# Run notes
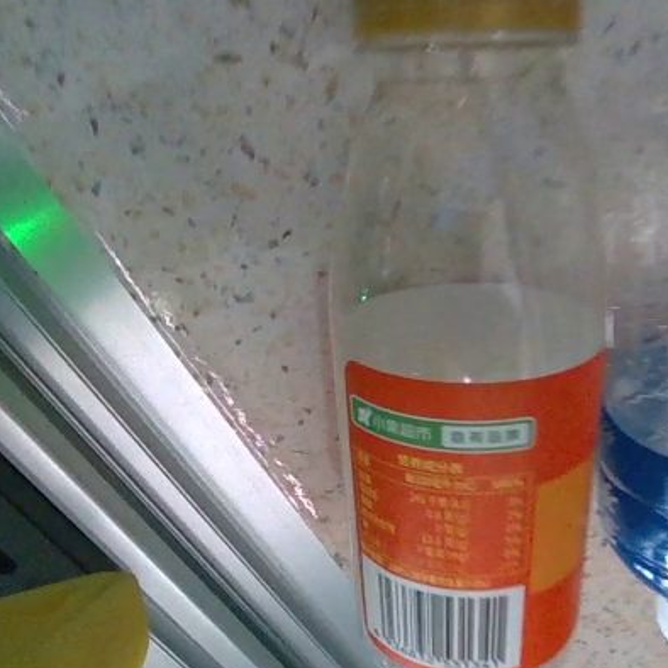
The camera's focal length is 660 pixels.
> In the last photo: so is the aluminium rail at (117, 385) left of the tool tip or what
yep
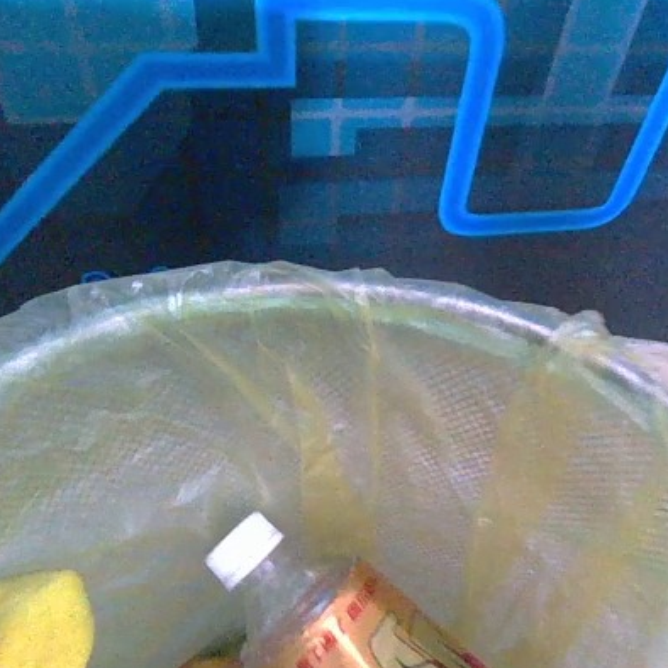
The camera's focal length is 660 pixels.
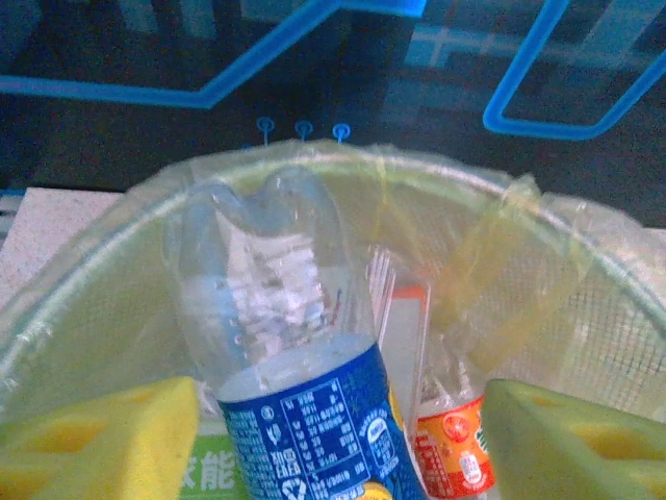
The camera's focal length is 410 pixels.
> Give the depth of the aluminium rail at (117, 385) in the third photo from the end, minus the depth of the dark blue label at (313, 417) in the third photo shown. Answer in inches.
2.8
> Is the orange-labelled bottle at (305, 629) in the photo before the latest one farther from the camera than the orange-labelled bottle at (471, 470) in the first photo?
yep
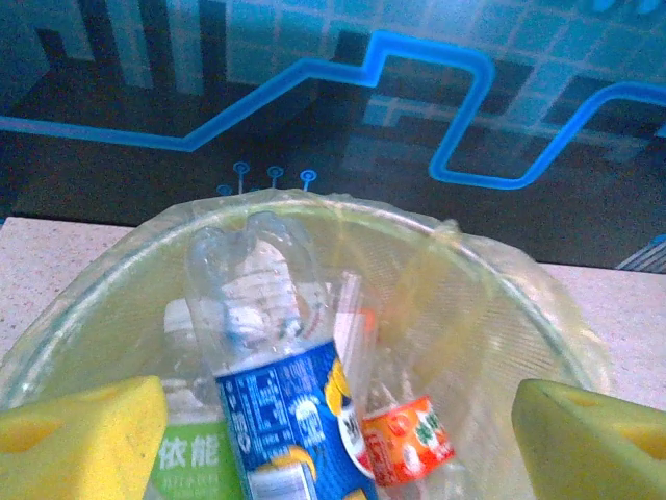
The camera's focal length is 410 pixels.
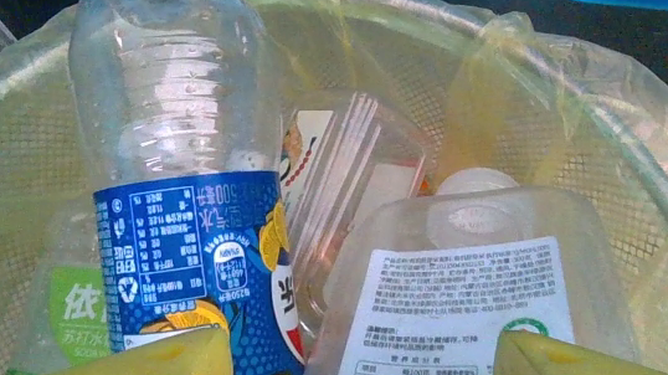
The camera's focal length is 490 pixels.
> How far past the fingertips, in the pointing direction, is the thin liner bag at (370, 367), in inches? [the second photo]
4.7
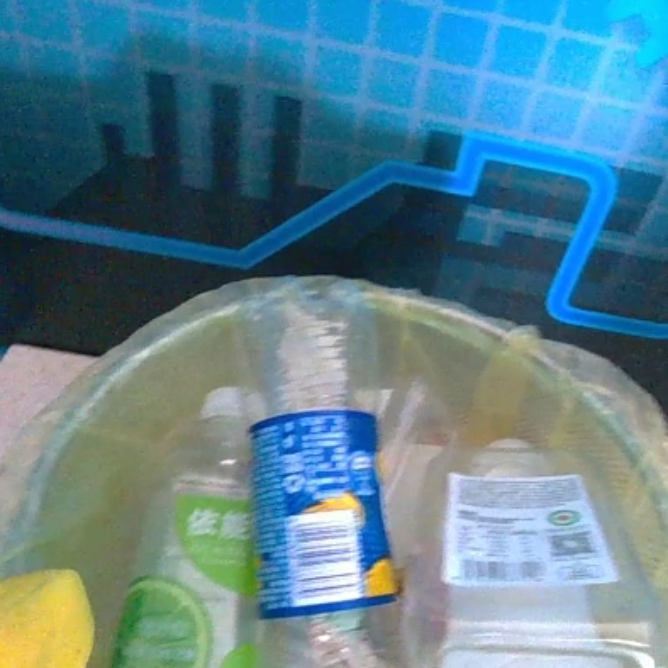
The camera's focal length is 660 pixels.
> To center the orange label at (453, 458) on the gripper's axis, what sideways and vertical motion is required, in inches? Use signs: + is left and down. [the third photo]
[-2.4, 4.7]
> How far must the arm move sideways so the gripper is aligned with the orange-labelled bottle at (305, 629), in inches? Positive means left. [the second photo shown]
1.6
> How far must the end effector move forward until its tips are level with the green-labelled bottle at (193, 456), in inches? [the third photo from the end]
2.0
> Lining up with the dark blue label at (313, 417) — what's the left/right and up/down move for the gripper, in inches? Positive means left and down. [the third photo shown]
[0.3, 0.7]
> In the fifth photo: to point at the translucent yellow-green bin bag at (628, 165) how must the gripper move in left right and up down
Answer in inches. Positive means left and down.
[-3.4, -0.2]
